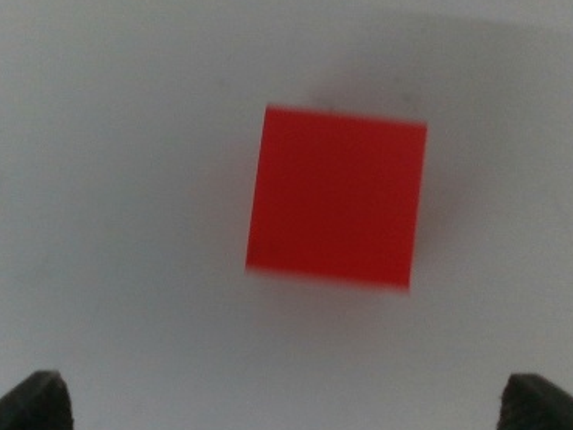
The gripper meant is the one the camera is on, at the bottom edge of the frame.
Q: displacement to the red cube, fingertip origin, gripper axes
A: right 0.022 m, up 0.021 m, forward 0.102 m
